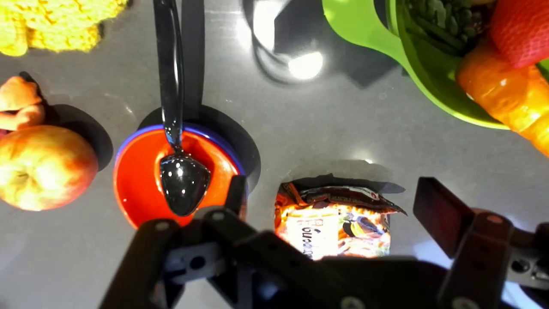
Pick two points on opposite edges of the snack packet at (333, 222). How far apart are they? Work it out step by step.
Physical span ≈ 12.1 cm
Endpoints: (275, 219), (389, 226)
Span in the image = √((389 − 275)² + (226 − 219)²) = 114 px
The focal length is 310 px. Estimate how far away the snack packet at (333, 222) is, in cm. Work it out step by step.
Depth = focal length × physical span ÷ span in the image = 310 × 12.1 ÷ 114 = 32.9 cm
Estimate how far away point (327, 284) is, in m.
0.074
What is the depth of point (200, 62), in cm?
30.0
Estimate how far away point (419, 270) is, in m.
0.092
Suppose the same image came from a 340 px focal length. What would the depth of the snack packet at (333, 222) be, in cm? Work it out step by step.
Depth = focal length × physical span ÷ span in the image = 340 × 12.1 ÷ 114 = 36.1 cm
